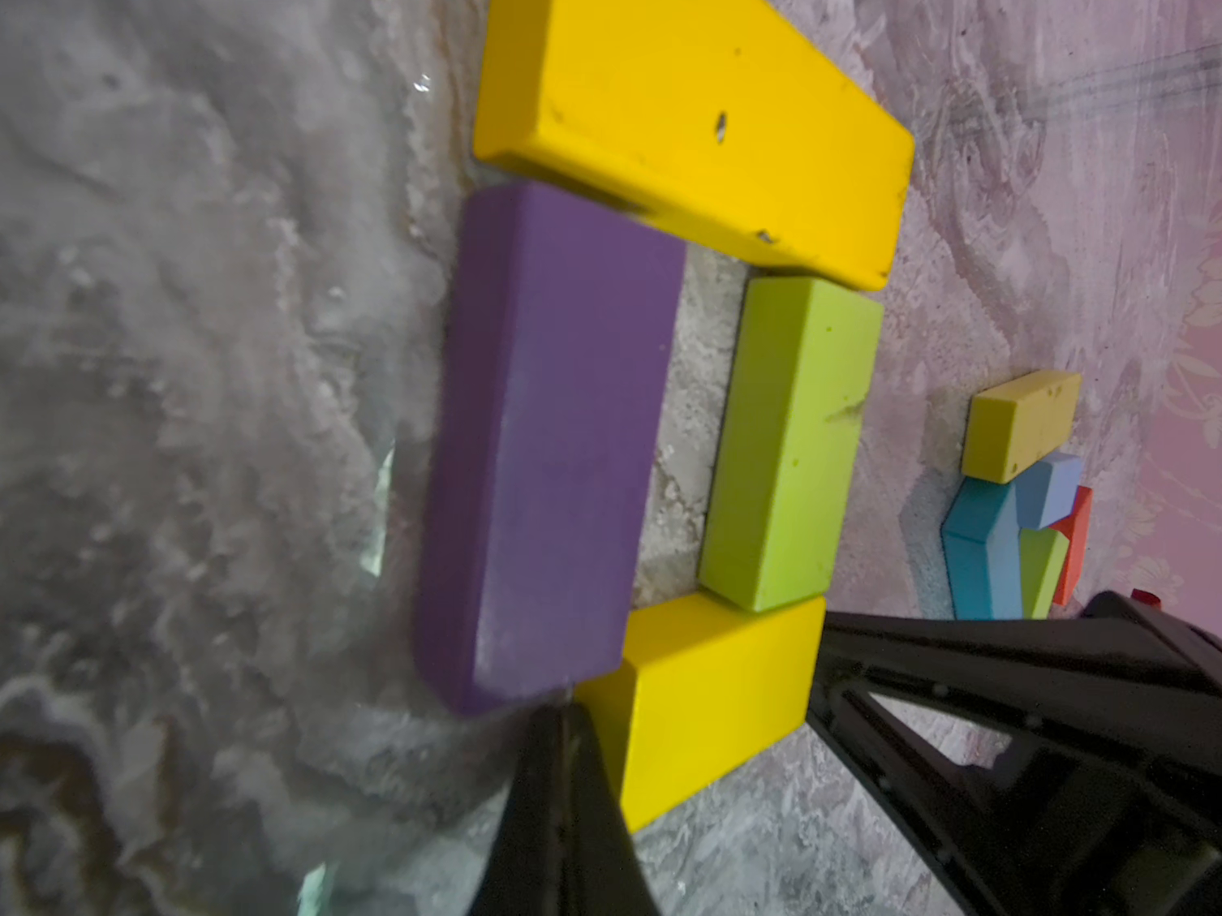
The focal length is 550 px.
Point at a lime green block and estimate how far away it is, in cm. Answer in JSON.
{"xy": [808, 325], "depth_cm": 9.9}
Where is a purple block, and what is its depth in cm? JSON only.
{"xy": [565, 275], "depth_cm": 6.5}
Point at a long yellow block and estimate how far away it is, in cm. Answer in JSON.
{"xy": [1019, 414], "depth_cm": 19.5}
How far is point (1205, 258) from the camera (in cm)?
53.4
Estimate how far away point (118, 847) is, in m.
0.06
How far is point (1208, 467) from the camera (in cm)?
53.2
